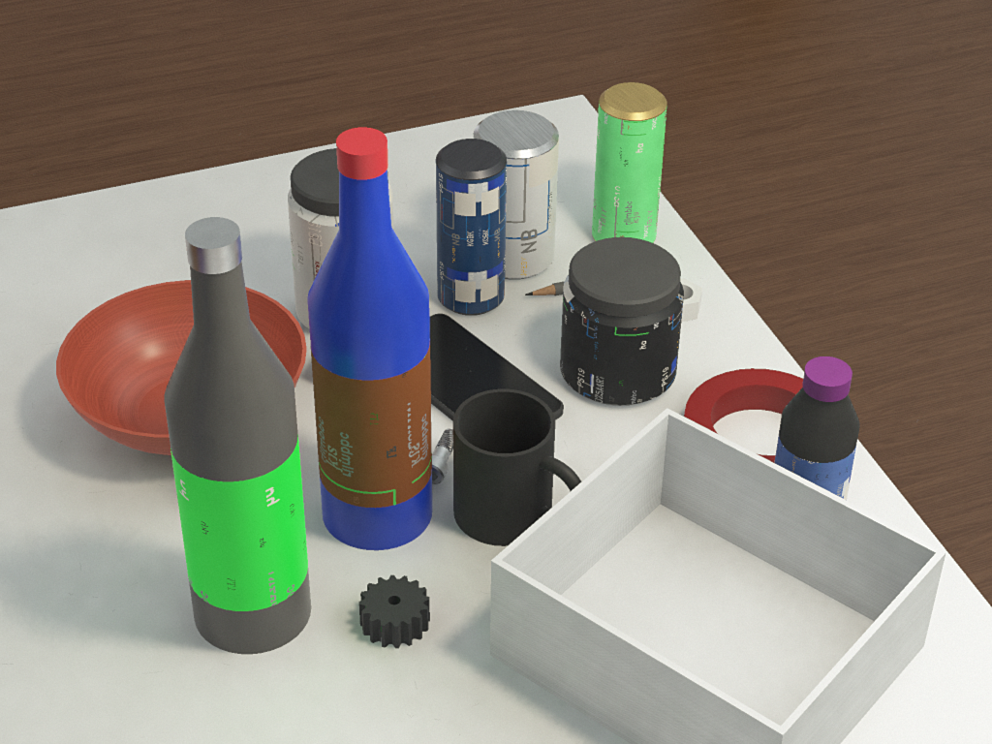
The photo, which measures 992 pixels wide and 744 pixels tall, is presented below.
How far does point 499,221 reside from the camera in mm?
1402

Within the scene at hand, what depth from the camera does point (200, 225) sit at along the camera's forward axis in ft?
3.356

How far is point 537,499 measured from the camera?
1.241 meters

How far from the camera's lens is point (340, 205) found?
3.647ft

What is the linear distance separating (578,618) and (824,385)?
224mm

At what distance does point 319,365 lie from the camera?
3.840ft

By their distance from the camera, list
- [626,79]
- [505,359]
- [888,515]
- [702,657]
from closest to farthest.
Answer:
[702,657]
[888,515]
[505,359]
[626,79]

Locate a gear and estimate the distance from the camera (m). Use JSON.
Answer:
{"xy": [394, 611], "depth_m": 1.183}

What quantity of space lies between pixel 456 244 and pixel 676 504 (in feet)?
0.901

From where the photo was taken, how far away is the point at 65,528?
4.154ft

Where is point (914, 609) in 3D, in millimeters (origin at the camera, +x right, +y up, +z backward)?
(256, -145, -1137)

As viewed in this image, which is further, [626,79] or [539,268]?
[626,79]

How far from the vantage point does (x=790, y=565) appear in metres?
1.231

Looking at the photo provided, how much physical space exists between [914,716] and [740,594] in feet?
0.456

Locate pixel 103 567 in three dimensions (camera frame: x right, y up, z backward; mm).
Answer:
(-262, -130, -1239)

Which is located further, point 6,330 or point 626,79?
point 626,79

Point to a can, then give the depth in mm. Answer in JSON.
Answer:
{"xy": [526, 187], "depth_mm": 1427}

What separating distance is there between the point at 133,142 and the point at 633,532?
2.111 metres

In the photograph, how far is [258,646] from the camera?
1178 mm
